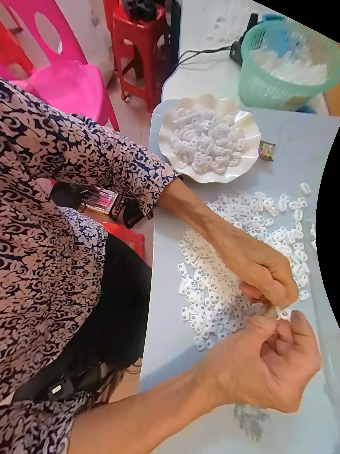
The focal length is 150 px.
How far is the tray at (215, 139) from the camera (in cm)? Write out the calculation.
Edge pixels: (158, 139), (260, 139)
Actual span ~ 19.4 cm
Span in pixels = 260 - 158 = 102 px
Depth = focal length * actual span / span in pixels = 150 * 19.4 / 102 = 28.5 cm
